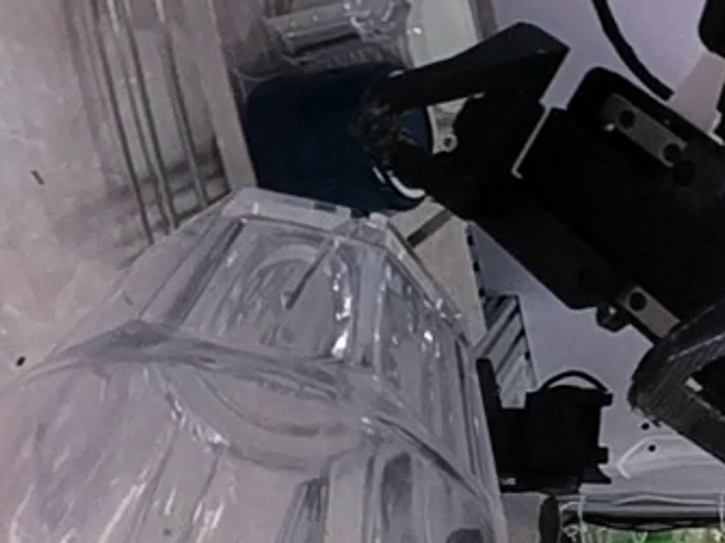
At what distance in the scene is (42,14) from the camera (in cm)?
33.4

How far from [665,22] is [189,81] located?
0.44 meters

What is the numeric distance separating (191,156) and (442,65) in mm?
251

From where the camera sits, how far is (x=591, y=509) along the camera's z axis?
2.931 feet

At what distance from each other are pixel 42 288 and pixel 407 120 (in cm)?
21.3

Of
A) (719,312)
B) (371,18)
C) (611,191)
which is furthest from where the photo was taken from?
(371,18)

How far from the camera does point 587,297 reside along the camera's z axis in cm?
22.6

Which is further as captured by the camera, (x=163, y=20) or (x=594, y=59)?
(x=594, y=59)

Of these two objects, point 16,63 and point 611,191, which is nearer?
point 611,191

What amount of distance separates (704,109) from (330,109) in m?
0.22

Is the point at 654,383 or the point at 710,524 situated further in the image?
the point at 710,524

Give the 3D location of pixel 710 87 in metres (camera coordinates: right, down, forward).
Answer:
(0.105, -0.055, 0.210)

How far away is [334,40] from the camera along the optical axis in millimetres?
388

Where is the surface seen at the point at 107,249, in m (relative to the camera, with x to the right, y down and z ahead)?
(-0.129, -0.009, 0.372)

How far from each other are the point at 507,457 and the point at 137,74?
1.373ft

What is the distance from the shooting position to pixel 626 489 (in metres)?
0.87

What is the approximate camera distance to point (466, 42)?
0.49 meters

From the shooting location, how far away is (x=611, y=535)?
104.7cm

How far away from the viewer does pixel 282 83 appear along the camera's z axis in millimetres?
418

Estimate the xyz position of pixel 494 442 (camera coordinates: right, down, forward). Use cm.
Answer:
(10.8, 14.5, 62.8)

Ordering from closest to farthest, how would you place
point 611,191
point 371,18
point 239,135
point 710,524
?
point 611,191 < point 239,135 < point 371,18 < point 710,524

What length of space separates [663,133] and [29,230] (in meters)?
0.27

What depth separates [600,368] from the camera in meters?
0.83
